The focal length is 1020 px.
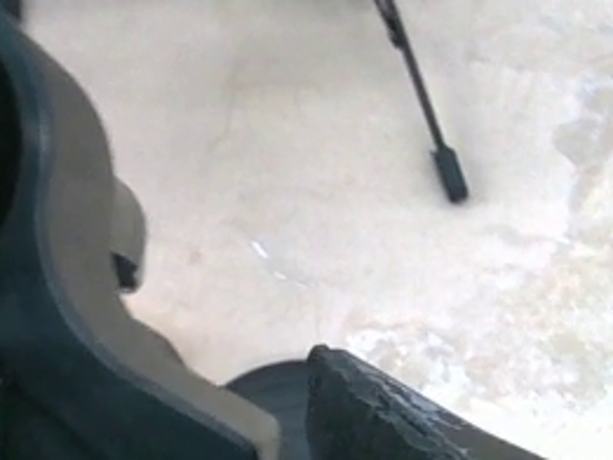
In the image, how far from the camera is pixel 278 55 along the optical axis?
45.4cm

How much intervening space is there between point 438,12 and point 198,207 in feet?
0.420

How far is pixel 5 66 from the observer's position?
0.137 meters

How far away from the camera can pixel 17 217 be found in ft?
0.433

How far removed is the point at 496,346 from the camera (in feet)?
1.342

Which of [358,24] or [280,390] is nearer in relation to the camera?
[280,390]

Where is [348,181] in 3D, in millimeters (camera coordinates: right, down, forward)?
(15, -20, 434)

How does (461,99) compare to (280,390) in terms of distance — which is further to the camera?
(461,99)

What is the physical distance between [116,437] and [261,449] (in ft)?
0.059

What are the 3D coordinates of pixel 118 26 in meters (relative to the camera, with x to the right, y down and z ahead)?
(-0.087, -0.094, 0.469)

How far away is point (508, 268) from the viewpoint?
0.417 meters

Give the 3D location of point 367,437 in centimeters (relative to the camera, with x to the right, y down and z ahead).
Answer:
(0.7, 2.6, 13.4)

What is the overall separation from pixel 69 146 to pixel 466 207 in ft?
0.976

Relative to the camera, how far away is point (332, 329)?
16.39 inches

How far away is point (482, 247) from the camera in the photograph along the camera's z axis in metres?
0.421

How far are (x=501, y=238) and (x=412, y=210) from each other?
0.114 ft

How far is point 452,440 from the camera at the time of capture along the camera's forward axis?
118 millimetres

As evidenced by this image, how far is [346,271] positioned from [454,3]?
123 millimetres

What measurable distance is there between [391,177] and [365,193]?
0.012 meters

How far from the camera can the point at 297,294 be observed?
0.423 meters

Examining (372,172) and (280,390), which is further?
(372,172)
